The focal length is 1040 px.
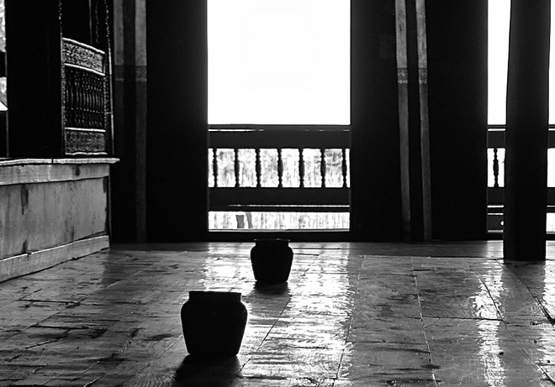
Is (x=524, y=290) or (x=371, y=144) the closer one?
(x=524, y=290)

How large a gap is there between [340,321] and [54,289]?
2.13 metres

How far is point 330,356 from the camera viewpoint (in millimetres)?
3988

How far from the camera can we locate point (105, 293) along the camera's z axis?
606 cm

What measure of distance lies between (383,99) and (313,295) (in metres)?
4.75

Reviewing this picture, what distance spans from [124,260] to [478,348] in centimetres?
446

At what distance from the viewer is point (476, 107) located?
33.1ft

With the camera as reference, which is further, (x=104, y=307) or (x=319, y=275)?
(x=319, y=275)

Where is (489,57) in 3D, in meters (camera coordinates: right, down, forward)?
(2.11, -1.36, 10.15)

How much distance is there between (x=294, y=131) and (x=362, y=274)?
16.8 ft

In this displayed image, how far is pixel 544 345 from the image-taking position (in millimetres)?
4147

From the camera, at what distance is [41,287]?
637cm

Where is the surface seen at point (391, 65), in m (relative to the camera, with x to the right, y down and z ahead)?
(1.12, -1.27, 10.18)

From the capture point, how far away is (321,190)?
11880mm

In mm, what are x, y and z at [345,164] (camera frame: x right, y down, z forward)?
(771, -335, 11779)

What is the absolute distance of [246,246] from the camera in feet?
31.0

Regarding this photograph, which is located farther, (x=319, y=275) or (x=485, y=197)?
(x=485, y=197)

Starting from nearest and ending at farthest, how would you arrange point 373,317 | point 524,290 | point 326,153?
1. point 373,317
2. point 524,290
3. point 326,153

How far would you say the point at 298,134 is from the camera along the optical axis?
38.8ft

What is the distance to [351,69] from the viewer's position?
10.3 m

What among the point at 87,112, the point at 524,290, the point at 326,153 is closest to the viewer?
the point at 524,290

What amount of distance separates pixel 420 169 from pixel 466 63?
1.15 meters

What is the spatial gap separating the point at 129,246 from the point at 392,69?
3039mm
